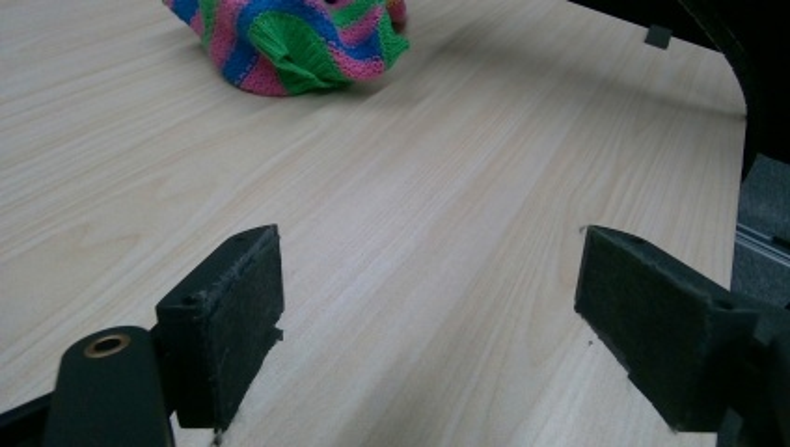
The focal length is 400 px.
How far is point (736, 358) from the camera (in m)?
0.063
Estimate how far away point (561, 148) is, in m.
0.254
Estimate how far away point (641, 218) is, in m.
0.221
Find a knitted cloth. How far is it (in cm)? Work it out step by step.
Position in the image: (289, 47)
Endpoints: (205, 48), (405, 48)
Size in pixels = 405 - 205 = 200 px
True size ≈ 12.3 cm
Distance from the camera = focal length × true size / size in pixels = 400 × 12.3 / 200 = 24.6 cm
